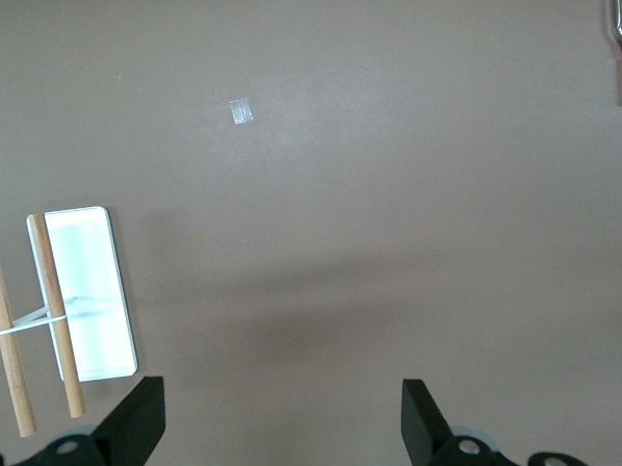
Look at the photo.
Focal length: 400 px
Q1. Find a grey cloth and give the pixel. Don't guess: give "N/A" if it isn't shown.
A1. N/A

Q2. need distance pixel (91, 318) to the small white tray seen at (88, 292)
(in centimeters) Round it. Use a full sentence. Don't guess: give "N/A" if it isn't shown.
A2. The small white tray seen at (88, 292) lies at a distance from pixel (91, 318) of about 4 cm.

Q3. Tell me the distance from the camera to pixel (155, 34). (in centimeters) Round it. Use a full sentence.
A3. The estimated depth of pixel (155, 34) from the camera is 51 cm.

